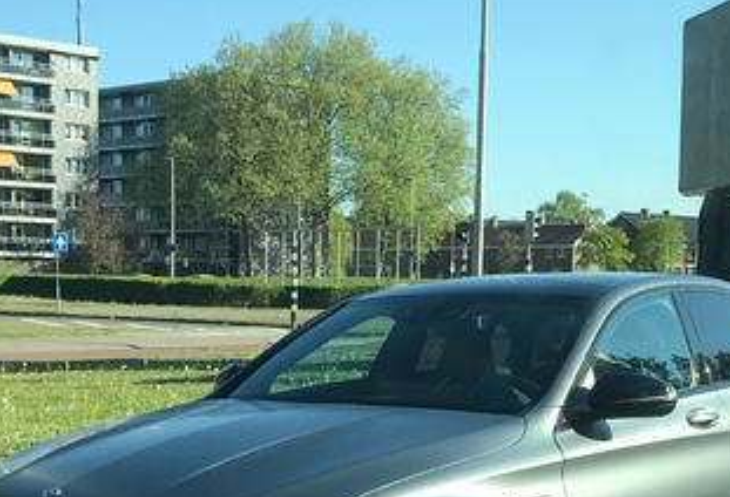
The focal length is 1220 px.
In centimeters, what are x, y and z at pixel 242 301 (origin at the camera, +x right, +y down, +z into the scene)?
(-526, 229, 5276)

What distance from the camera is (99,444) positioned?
434cm

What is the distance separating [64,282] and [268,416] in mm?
62688

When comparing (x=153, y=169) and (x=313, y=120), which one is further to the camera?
(x=153, y=169)

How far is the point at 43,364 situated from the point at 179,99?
53689 mm

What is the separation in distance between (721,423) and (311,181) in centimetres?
6240

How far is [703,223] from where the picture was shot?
530 inches

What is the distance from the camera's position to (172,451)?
13.3ft

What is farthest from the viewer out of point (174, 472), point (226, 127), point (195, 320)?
point (226, 127)

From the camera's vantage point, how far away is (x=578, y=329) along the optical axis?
4.72 metres

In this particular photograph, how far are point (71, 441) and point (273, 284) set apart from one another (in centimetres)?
4845

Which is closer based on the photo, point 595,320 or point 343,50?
point 595,320

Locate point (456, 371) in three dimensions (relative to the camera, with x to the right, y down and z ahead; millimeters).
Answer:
(356, 478, 4718)

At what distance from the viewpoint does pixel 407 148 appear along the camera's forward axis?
6814cm

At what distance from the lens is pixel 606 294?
4.97m

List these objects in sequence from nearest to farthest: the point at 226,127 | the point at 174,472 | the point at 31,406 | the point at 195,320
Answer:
the point at 174,472, the point at 31,406, the point at 195,320, the point at 226,127

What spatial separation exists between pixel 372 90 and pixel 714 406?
6410 centimetres

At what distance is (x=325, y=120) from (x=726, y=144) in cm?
5447

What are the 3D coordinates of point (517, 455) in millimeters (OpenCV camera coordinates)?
(514, 699, 4068)

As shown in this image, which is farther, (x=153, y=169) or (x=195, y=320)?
(x=153, y=169)

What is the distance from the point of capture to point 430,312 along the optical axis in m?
5.10

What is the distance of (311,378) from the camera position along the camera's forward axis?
16.7ft

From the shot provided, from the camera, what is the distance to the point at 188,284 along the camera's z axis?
55.1 meters
